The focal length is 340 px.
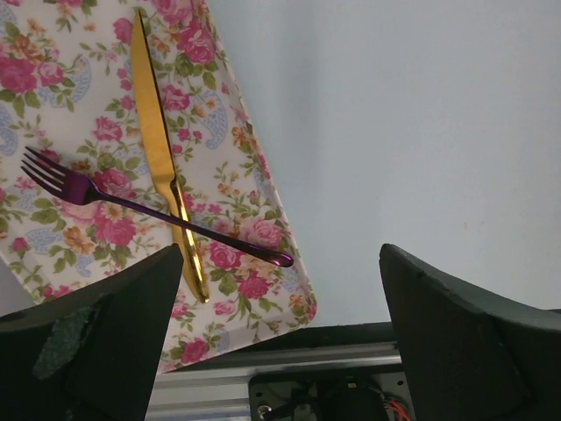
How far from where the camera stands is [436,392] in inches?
3.81

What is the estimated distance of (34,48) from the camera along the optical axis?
0.221 metres

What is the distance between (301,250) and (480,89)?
0.185 meters

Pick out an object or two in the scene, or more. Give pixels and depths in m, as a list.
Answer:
- purple fork (131, 203): 0.258 m
- gold knife (158, 149): 0.245 m
- floral cloth (79, 105): 0.234 m

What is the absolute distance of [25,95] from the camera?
23.0 cm

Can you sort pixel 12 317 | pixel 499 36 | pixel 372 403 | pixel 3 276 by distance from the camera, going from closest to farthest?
1. pixel 12 317
2. pixel 499 36
3. pixel 3 276
4. pixel 372 403

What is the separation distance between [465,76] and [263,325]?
0.258 metres

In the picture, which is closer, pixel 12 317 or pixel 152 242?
pixel 12 317

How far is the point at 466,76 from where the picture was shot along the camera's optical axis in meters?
0.250

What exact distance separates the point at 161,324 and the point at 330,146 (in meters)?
0.182

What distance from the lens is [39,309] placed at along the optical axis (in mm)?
82

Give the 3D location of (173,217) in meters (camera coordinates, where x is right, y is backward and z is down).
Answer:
(-0.084, -0.262, 0.004)

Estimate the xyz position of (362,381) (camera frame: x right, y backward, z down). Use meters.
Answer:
(0.077, -0.333, 0.165)

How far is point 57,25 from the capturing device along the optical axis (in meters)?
0.217

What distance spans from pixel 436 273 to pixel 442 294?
0.060ft

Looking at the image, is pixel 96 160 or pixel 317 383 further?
pixel 317 383

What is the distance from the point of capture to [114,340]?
0.299 feet

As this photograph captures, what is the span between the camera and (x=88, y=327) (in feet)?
0.261
